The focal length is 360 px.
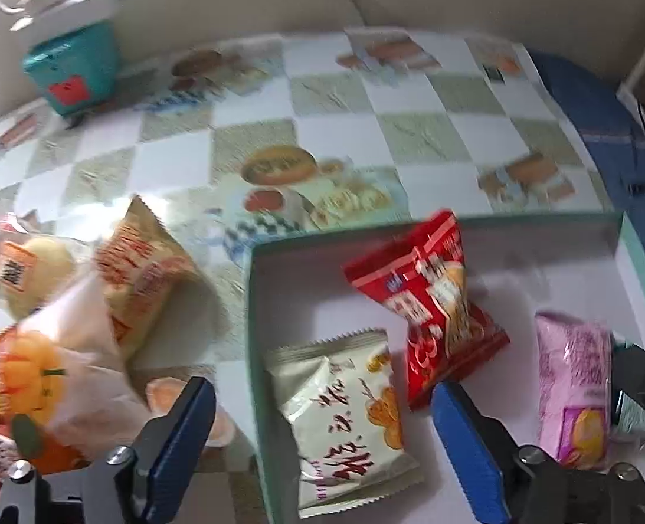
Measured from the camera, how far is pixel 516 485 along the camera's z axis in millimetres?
64

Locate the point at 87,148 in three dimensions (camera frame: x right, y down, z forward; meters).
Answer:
(-0.215, -0.108, 0.272)

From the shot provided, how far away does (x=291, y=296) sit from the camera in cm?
21.1

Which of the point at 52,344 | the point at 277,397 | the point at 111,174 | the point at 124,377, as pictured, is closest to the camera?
the point at 52,344

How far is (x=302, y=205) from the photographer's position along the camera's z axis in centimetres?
24.4

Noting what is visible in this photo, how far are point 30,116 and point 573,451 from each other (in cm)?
58.0

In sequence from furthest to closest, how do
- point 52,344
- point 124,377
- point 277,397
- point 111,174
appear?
point 111,174 > point 277,397 > point 124,377 > point 52,344

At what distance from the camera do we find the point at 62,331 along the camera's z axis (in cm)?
13.0

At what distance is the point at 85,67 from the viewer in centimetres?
25.7

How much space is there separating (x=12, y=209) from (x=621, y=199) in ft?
1.925

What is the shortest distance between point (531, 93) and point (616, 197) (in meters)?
0.144

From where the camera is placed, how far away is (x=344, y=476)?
148 mm

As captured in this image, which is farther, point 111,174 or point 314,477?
point 111,174

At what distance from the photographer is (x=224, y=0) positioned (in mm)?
300

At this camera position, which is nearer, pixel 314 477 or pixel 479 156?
pixel 314 477

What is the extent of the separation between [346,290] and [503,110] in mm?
250

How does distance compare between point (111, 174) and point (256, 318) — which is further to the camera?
point (111, 174)

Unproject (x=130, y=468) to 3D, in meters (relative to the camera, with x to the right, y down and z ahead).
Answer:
(-0.044, 0.046, 0.064)

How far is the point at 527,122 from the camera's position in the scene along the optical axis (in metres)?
0.298

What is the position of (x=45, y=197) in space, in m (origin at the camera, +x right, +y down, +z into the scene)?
(-0.242, -0.062, 0.248)

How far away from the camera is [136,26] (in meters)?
0.296

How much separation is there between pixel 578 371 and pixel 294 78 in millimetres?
322

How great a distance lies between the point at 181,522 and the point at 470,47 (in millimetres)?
497
